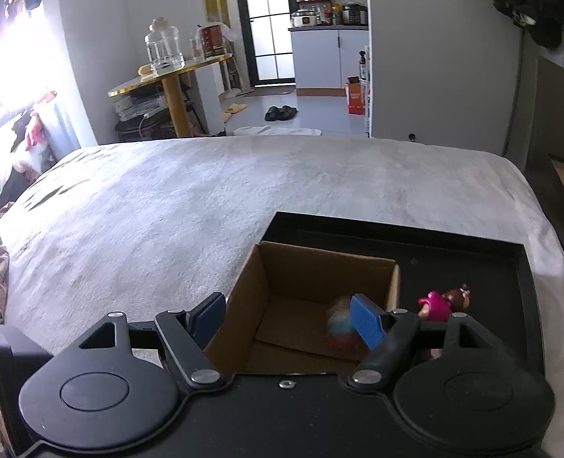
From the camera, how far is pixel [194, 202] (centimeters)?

Approx. 53.8 cm.

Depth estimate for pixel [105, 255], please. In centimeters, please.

Approx. 44.6 cm.

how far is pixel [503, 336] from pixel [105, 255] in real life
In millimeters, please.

Approx. 650 mm.

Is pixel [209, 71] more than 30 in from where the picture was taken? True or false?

True.

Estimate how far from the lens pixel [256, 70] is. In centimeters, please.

Approx. 288.0 cm.

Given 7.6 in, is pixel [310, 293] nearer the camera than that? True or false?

False.

